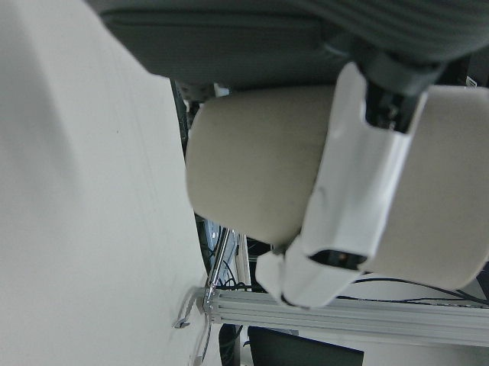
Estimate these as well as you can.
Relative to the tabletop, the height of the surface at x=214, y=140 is 17.5 centimeters.
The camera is 20.5 centimeters above the tabletop.
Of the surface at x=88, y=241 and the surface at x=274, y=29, the surface at x=274, y=29 is higher.
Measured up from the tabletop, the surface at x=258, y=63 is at 19.1 centimeters.
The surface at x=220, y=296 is 2.9 centimeters above the tabletop.
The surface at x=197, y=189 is 16.8 centimeters above the tabletop.
